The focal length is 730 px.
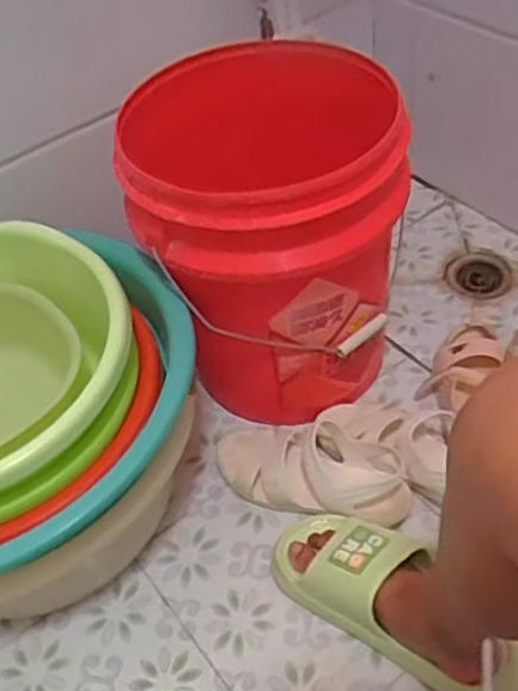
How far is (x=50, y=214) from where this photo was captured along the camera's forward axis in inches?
42.31

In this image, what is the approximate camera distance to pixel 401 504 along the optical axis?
84.1 centimetres

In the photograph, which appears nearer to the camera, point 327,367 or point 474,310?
point 327,367

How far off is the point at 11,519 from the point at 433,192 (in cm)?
94.5

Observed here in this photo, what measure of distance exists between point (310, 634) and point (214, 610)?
0.359 ft

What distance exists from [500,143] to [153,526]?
2.693 ft

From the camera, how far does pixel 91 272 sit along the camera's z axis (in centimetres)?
83.6

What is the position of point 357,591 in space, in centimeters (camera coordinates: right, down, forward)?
(10.0, 25.1, 74.4)

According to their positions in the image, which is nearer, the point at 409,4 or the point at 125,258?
the point at 125,258

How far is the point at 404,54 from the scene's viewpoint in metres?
1.245

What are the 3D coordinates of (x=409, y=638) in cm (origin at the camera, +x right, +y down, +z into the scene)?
(14.7, 28.7, 70.9)

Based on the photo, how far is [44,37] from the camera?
1.421 m

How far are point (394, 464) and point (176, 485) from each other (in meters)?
0.280

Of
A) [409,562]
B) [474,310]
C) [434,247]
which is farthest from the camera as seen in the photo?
[434,247]

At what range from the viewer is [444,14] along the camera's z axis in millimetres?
1126

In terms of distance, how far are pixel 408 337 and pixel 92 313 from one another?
46.5 cm

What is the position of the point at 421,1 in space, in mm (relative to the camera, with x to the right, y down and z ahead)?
(255, -537, 1145)

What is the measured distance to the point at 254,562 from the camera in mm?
850

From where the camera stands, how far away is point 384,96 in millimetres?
833

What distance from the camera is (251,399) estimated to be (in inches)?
38.51

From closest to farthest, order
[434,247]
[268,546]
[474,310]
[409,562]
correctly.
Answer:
[409,562], [268,546], [474,310], [434,247]

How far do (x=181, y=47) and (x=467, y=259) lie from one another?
0.671 m
